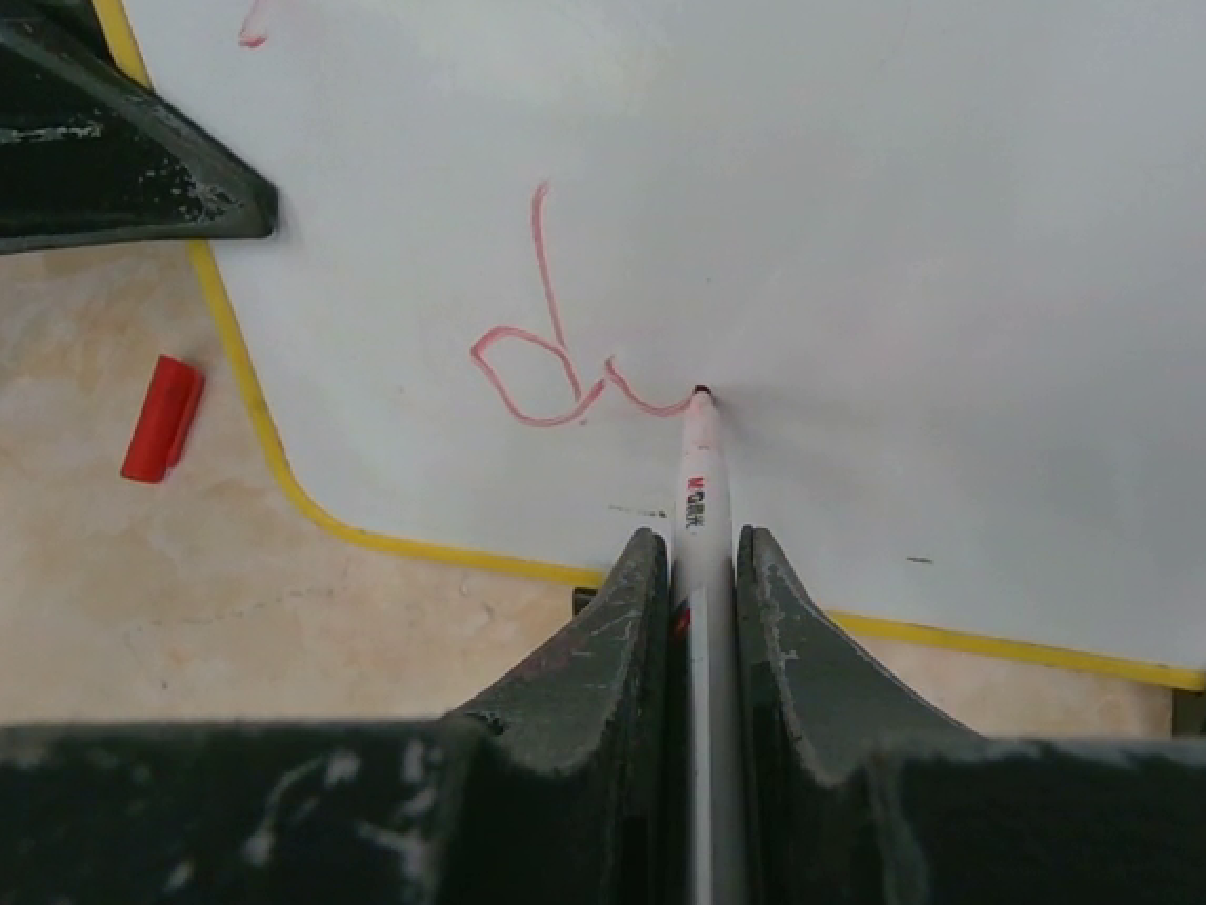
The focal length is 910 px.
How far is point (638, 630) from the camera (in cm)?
10.0
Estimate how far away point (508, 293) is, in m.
0.202
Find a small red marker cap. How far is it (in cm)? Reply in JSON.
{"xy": [175, 386], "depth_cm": 29.8}
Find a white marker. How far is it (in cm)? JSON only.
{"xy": [701, 584], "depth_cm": 13.0}
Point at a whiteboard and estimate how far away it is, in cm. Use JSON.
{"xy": [1106, 207], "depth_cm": 16.4}
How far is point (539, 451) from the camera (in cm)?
22.7
